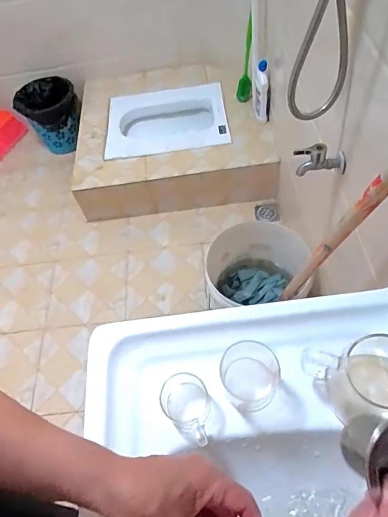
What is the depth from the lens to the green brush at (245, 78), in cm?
152.8
